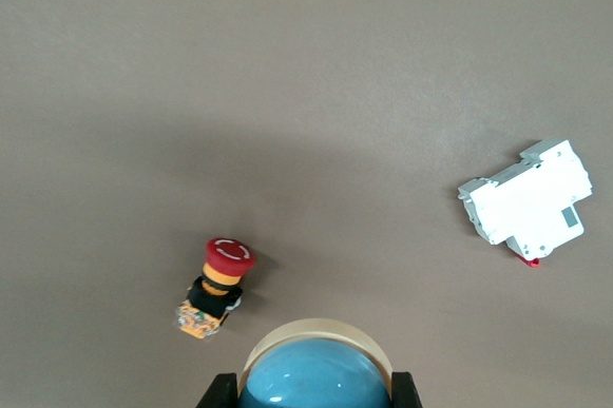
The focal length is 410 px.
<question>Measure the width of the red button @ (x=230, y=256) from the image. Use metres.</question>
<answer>0.036 metres</answer>
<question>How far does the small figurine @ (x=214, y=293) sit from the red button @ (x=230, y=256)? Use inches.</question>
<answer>1.4 inches</answer>
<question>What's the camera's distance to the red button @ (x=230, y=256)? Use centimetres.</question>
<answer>30.4 centimetres</answer>
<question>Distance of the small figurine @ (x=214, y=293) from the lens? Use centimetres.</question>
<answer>31.6 centimetres</answer>
